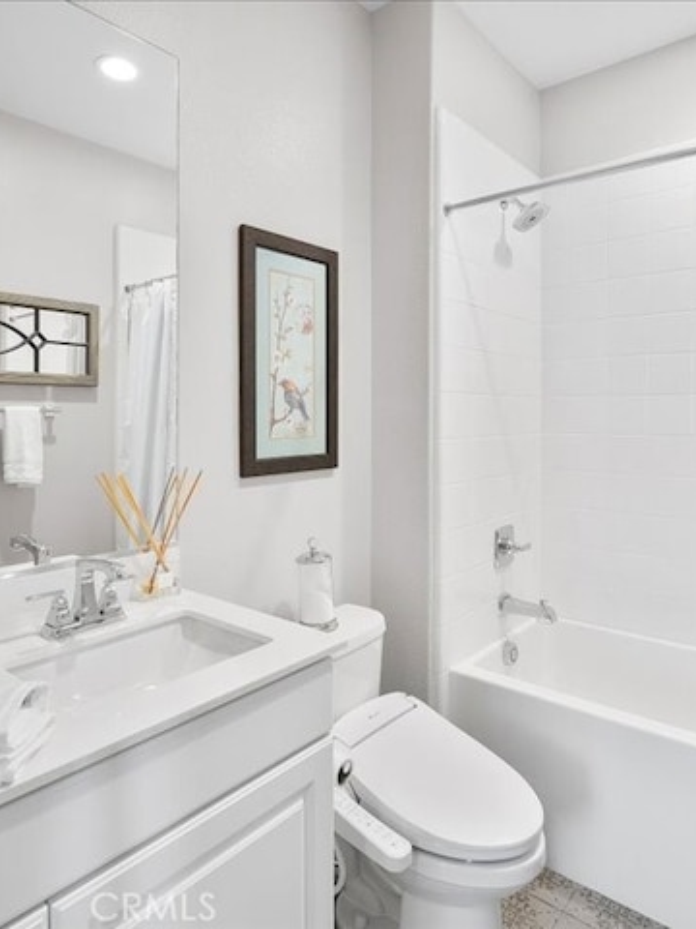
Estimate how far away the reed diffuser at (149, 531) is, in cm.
152.7
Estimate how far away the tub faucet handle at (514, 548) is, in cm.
235.0
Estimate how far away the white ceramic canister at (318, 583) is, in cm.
177.1
